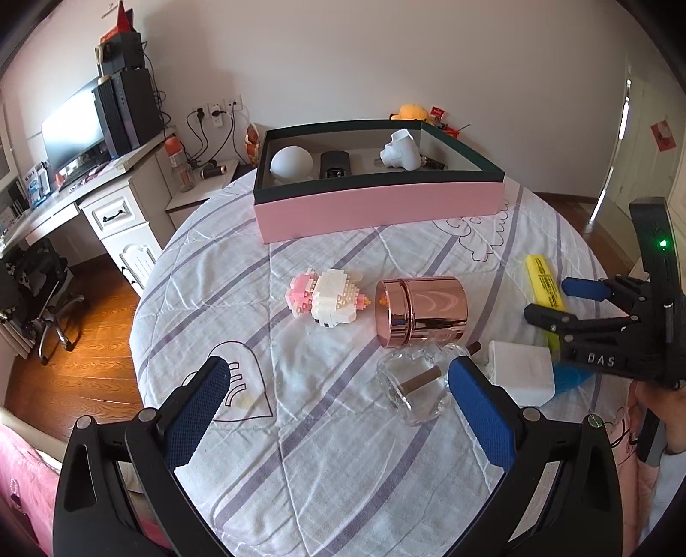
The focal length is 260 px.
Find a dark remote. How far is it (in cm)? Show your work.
Pixel: (337, 166)
Edge pixels: (319, 165), (350, 163)
Size in pixels = sqrt((350 - 319)**2 + (165 - 163)**2) = 31 px
Real size ~ 4.4 cm
Depth = focal length * real size / size in pixels = 260 * 4.4 / 31 = 36.9 cm
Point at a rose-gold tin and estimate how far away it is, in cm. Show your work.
Pixel: (421, 309)
Edge pixels: (419, 278), (423, 342)
Size in pixels = sqrt((423 - 419)**2 + (342 - 278)**2) = 64 px
Real size ~ 4.0 cm
Depth = focal length * real size / size in pixels = 260 * 4.0 / 64 = 16.2 cm
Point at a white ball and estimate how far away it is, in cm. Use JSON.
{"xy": [290, 161], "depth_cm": 25.6}
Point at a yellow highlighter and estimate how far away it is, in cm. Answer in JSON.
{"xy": [543, 285], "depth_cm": 18.5}
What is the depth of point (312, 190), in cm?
23.1
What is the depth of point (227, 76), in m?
0.887
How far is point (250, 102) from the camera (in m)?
1.013
